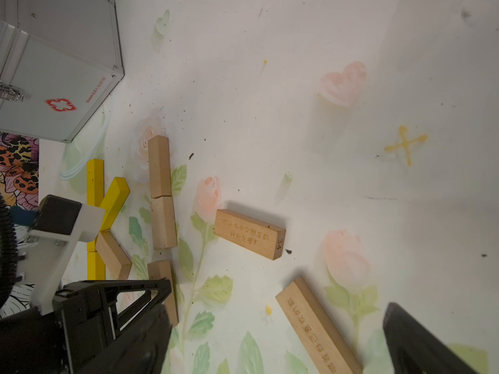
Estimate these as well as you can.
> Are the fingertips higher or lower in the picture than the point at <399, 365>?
higher
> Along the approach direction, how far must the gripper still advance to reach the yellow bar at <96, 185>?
27.9 centimeters
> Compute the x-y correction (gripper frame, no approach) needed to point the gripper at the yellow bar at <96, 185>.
left by 31.5 centimeters, down by 8.1 centimeters
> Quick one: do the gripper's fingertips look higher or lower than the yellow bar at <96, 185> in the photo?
lower
